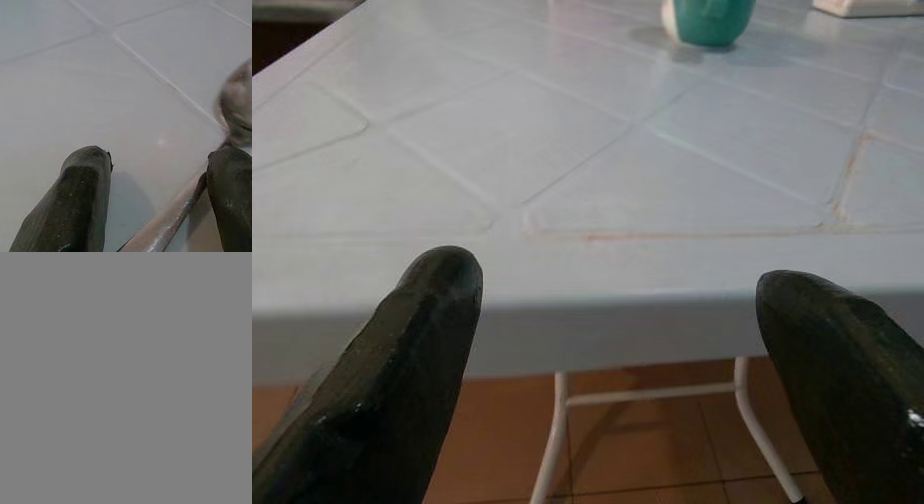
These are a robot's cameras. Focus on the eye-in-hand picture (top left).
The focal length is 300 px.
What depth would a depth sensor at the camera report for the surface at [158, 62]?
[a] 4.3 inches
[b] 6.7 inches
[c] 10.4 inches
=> b
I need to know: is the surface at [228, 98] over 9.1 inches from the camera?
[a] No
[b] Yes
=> a
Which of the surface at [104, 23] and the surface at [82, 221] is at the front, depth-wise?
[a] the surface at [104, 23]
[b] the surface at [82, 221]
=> b
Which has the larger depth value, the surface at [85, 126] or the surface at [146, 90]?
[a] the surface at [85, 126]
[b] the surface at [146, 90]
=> b
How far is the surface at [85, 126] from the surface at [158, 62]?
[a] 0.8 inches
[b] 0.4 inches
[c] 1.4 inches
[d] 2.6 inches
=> d
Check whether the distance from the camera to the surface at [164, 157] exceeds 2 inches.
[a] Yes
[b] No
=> a
